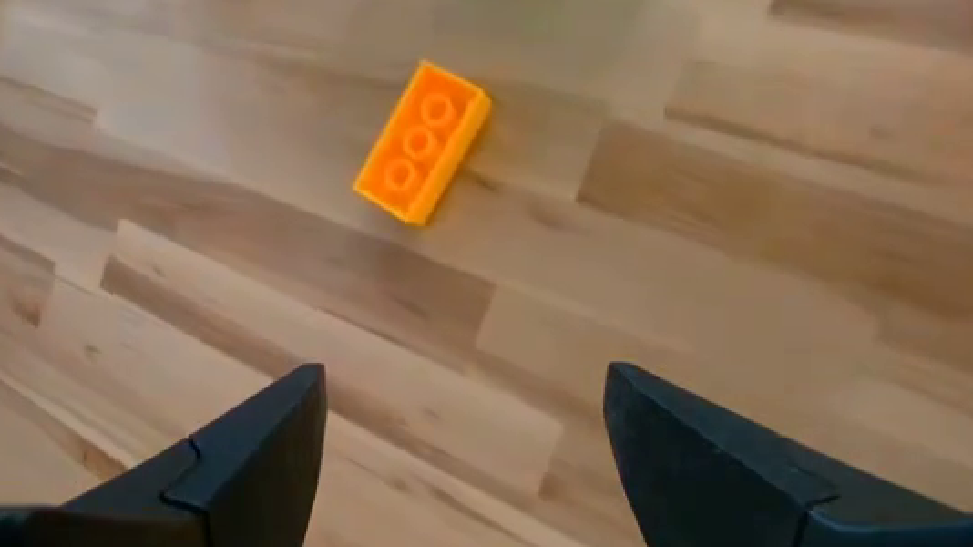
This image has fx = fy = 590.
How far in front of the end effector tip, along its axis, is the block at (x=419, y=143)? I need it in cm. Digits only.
17.1

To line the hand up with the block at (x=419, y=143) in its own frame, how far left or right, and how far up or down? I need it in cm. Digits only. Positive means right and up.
[-0.9, 2.3]

